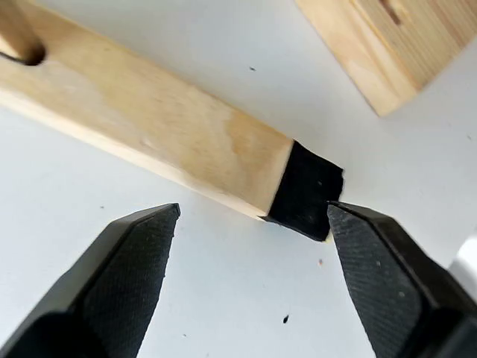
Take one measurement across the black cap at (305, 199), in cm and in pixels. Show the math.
Actual size ≈ 4.0 cm
Edges: (292, 230), (324, 158)
Size in the image = sqrt((324 - 292)^2 + (230 - 158)^2) = 79 px
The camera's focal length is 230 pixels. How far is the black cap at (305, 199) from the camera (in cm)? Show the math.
Depth = focal length * actual size / size in the image = 230 * 4.0 / 79 = 11.6 cm
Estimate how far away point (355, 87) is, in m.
0.15
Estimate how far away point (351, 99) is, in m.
0.14
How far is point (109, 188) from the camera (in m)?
0.10
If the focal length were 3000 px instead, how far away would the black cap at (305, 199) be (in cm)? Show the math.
Depth = focal length * actual size / size in the image = 3000 * 4.0 / 79 = 151.9 cm
